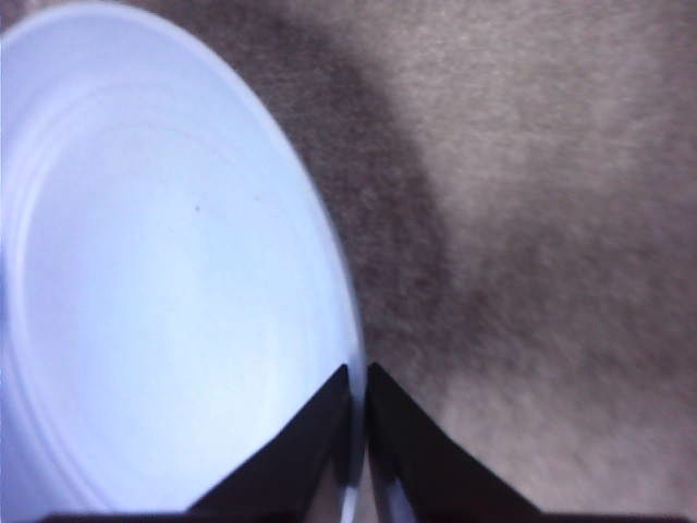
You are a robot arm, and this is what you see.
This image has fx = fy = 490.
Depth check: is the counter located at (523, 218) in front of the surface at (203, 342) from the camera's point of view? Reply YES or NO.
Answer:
YES
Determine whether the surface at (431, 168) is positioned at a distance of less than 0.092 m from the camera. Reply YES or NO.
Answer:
NO
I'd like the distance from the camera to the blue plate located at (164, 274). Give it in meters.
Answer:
0.160 m
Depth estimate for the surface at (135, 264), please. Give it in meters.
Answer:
0.165 m
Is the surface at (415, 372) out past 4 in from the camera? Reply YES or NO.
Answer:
YES
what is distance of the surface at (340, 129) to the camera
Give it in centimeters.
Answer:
13.7 cm
